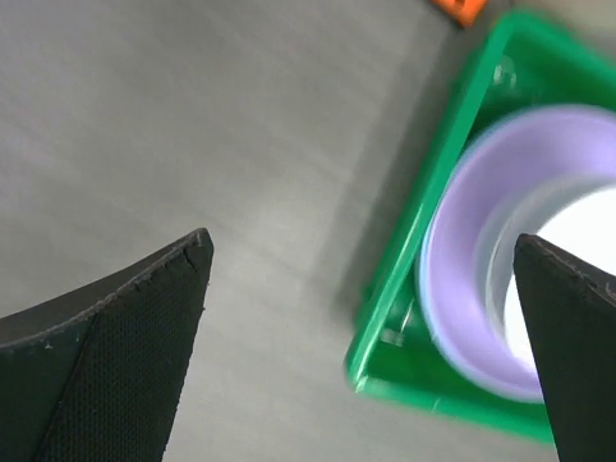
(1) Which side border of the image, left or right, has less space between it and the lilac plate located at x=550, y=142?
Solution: Right
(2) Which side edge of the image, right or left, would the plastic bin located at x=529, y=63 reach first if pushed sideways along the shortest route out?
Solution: Right
